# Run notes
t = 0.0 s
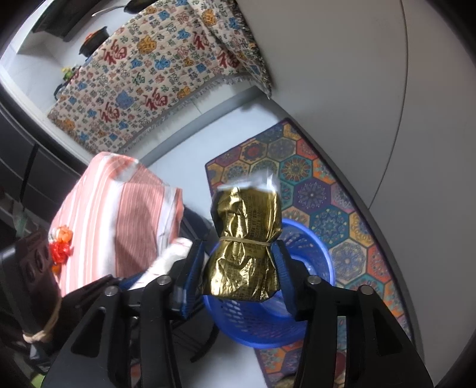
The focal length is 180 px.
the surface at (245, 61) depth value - 555 millimeters
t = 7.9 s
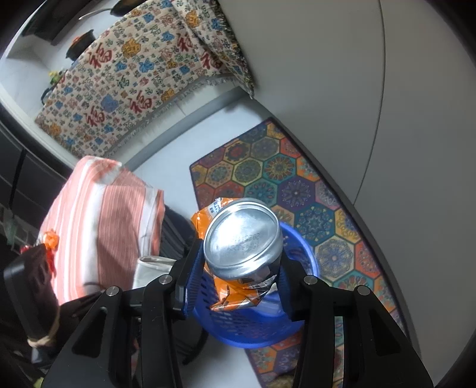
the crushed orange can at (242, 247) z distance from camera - 95 millimeters
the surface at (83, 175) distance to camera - 309 millimeters
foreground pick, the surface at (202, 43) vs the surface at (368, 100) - the surface at (368, 100)
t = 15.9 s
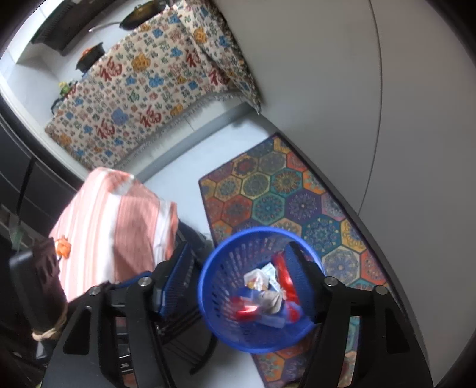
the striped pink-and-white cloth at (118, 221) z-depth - 260 millimeters
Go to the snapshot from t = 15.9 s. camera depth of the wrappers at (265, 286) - 468 millimeters
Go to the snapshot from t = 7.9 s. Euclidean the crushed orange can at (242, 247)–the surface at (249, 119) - 893 millimeters
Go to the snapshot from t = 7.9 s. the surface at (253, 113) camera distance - 895 millimeters
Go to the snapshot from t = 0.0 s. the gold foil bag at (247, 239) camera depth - 112 millimeters
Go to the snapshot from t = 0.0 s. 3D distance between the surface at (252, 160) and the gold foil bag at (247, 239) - 696 millimeters
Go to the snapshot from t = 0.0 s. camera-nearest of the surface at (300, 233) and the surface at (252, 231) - the surface at (252, 231)
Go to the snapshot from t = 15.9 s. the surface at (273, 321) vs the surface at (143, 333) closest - the surface at (143, 333)
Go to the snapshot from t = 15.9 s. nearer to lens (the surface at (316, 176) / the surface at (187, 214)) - the surface at (316, 176)
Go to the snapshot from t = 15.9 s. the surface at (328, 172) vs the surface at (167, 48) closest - the surface at (328, 172)
